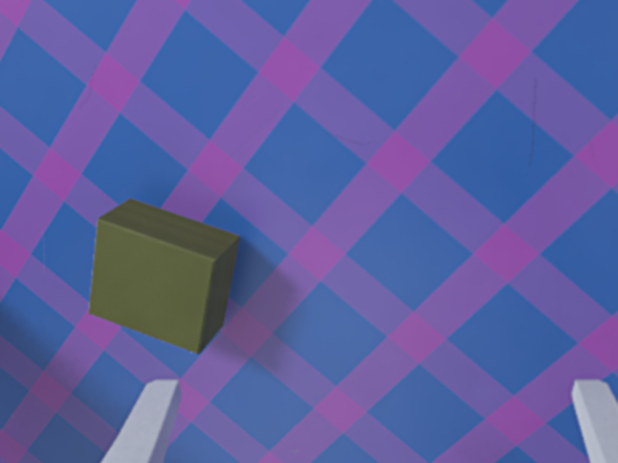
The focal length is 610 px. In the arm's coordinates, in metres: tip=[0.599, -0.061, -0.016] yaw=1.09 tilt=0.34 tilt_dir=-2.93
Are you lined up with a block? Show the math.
Block: at (161, 274)
Going straight down, the gripper lands at: (413, 280)
Error right in the image ≈ -0.057 m
Error up in the image ≈ 0.002 m
Image right, in the arm's axes = (cos(yaw), sin(yaw)) = (cos(1.09), sin(1.09)) = (0.462, 0.887)
Image up, in the arm's axes = (-sin(yaw), cos(yaw)) = (-0.887, 0.462)
Move = error right × image right + error up × image up = -0.057 × (0.462, 0.887) + 0.002 × (-0.887, 0.462) = (-0.028, -0.050) m
Target = tip + move = (0.599, -0.061) + (-0.028, -0.050) = (0.571, -0.111) m
Distance to move = √((-0.028)² + (-0.050)²) = 0.057 m
Lined up (within 0.02 m)? 0.057 ≥ 0.02, so no
